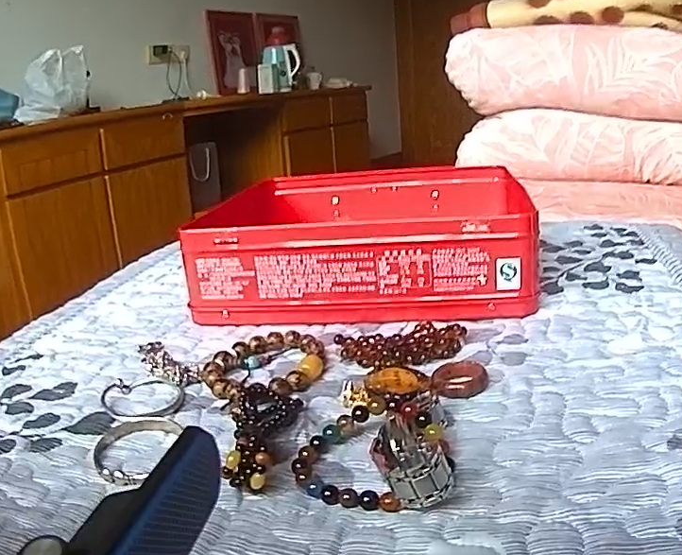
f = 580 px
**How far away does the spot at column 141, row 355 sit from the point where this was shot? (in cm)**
37 cm

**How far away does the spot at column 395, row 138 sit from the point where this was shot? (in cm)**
443 cm

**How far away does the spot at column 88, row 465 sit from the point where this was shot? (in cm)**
25 cm

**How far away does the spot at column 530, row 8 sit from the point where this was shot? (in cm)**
107 cm

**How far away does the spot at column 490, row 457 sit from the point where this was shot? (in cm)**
23 cm

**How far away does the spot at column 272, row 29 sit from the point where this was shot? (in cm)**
311 cm

